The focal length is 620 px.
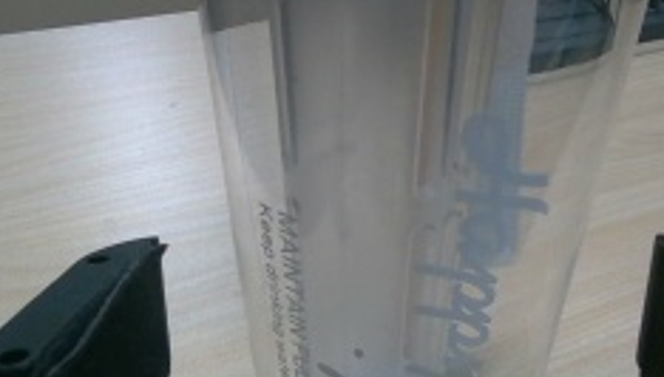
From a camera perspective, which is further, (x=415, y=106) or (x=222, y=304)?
(x=222, y=304)

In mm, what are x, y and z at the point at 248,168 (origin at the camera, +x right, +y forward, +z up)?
(-14, 108, 3)

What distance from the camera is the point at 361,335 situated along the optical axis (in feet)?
0.356

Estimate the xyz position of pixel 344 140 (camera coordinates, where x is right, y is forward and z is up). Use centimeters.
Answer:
(0.2, 9.3, 0.7)

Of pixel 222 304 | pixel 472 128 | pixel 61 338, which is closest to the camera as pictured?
pixel 61 338

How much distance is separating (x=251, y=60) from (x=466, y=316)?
5.6 cm

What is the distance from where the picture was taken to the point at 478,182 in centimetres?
9.4

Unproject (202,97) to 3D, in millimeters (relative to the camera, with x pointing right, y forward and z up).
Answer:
(-84, 408, 58)

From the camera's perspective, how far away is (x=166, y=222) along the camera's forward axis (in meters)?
0.282

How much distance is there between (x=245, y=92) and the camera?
10.0 cm

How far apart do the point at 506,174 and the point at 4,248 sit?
9.55 inches

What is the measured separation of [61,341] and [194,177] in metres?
0.255

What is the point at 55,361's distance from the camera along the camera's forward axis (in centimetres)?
6.8

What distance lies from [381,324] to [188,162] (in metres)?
0.244

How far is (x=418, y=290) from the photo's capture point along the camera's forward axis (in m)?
0.102

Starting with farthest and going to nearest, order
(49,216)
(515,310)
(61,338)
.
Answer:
1. (49,216)
2. (515,310)
3. (61,338)

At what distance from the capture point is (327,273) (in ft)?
0.345

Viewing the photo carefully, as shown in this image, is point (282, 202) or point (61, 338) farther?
point (282, 202)

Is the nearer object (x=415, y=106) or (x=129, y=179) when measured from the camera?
(x=415, y=106)

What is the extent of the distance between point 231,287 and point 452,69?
0.175 m

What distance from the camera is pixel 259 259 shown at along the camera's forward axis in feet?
0.383

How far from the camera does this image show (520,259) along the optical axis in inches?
4.11
